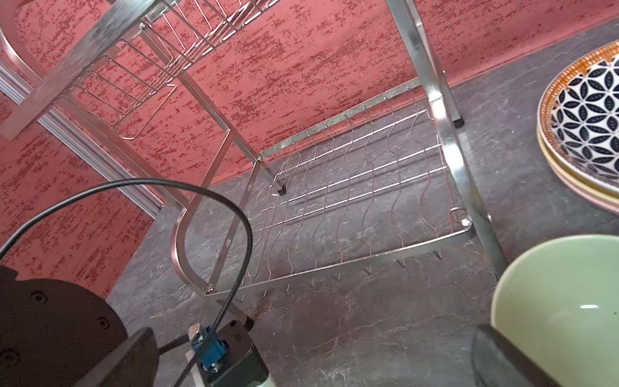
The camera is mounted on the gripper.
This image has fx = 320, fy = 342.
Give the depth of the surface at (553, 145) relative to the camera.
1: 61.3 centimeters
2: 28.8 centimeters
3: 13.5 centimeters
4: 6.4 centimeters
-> 2: 28.8 centimeters
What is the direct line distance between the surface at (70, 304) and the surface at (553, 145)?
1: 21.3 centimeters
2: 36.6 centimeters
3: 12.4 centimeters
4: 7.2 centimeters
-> 2: 36.6 centimeters
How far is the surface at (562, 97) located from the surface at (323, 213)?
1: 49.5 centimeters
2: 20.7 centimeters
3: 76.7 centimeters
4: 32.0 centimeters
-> 4: 32.0 centimeters
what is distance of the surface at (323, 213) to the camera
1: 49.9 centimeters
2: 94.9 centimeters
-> 1: 49.9 centimeters
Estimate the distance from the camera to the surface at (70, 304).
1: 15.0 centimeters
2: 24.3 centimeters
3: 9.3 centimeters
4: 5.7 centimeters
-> 1: 15.0 centimeters
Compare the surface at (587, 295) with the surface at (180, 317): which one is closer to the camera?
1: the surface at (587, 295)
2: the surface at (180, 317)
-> 1: the surface at (587, 295)
